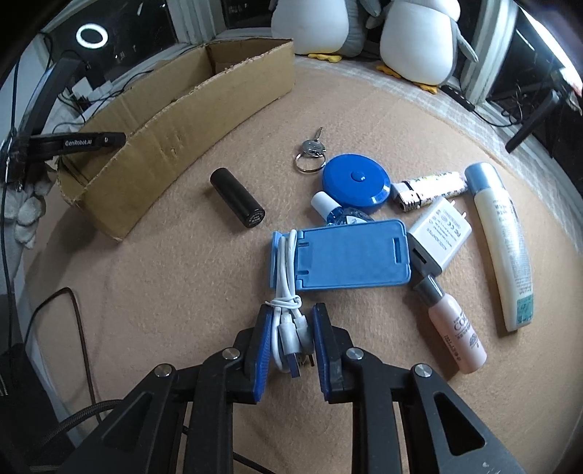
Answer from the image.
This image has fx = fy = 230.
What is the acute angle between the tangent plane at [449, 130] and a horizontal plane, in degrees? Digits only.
0
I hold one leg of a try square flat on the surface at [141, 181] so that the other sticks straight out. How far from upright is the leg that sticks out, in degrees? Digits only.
82
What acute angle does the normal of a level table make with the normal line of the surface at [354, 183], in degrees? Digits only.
2
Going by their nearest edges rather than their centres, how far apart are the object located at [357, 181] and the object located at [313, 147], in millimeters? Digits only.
19
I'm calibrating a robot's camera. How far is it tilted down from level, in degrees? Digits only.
64
